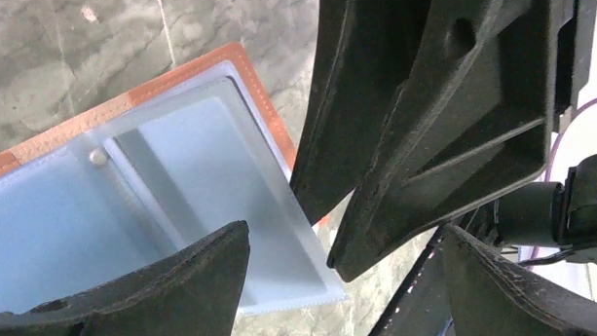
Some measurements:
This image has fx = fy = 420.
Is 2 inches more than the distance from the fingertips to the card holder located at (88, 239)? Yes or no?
no

